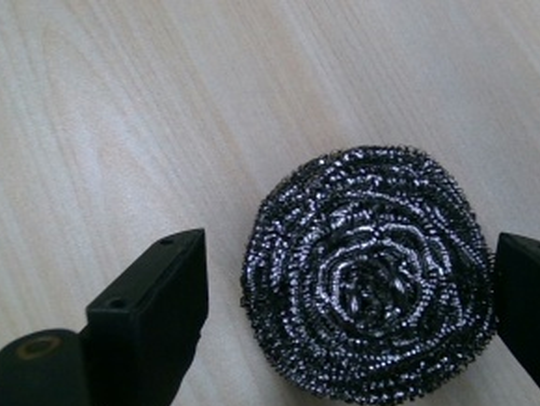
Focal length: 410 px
Query: For a two-finger grasp, how wide is the round steel-wool scourer? Roughly is fine. Tell me briefly.
Result: About 2 inches across.
